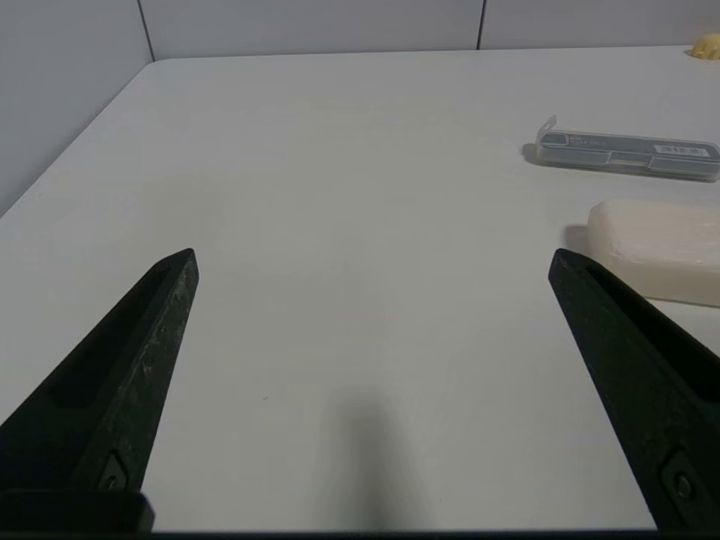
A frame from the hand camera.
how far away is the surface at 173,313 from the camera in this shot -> 11.2 cm
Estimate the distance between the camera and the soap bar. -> 27.9 cm
